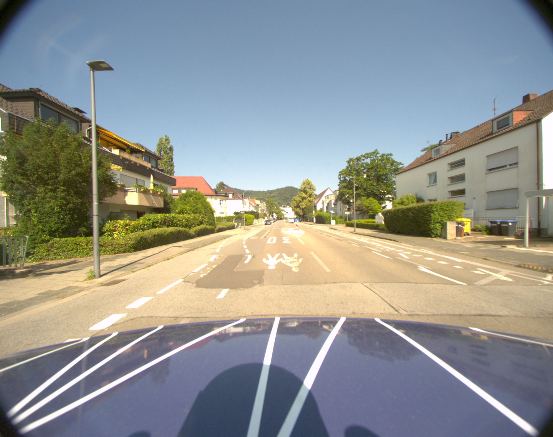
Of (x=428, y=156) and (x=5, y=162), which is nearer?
(x=5, y=162)

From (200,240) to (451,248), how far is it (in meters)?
15.4

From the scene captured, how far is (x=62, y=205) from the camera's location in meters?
8.57

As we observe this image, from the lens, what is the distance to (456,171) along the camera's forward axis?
18571 millimetres

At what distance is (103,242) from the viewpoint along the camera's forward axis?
9.08m

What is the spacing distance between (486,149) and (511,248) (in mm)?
12502

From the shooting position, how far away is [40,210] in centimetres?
834

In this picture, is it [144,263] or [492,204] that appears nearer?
[144,263]

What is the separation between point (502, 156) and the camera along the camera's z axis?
14.5m

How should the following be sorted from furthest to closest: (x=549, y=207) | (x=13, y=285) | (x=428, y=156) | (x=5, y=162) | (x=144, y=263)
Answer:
(x=428, y=156)
(x=549, y=207)
(x=5, y=162)
(x=144, y=263)
(x=13, y=285)

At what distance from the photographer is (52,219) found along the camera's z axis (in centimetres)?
852

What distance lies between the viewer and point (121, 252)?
888cm

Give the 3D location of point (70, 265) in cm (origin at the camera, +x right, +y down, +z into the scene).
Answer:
(-856, 183, 801)

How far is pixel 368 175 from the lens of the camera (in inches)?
1537

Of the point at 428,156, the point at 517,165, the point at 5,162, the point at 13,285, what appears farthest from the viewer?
the point at 428,156

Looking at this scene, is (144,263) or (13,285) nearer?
(13,285)

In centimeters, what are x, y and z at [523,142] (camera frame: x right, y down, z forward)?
(1672, -530, 1323)

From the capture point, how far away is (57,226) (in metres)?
8.58

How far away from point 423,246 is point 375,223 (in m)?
13.9

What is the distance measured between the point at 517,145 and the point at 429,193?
8.41 metres

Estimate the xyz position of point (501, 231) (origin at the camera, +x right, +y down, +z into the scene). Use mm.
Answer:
(14959, 724, 12987)

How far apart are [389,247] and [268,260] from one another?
229 inches

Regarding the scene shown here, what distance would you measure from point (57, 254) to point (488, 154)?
93.4 feet
